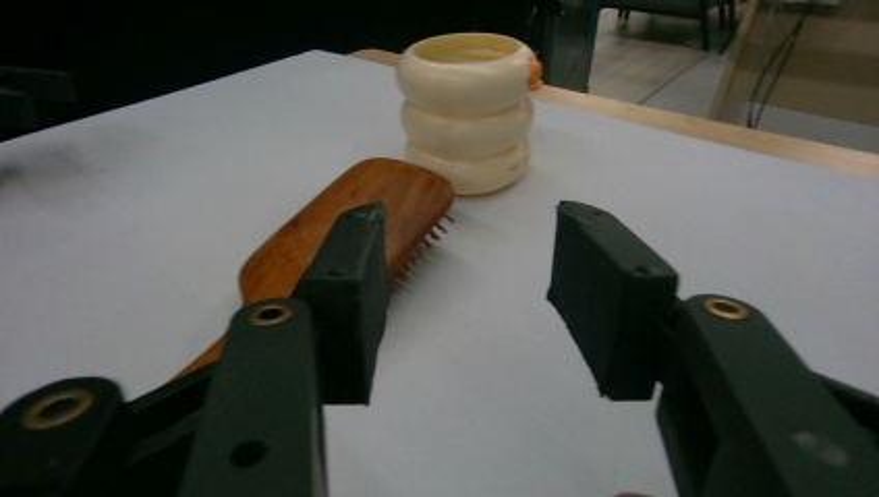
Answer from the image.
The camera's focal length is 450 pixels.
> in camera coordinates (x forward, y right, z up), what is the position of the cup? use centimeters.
29.1, 1.9, 11.3
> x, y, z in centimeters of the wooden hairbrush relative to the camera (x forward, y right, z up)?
27.4, -3.0, 4.1
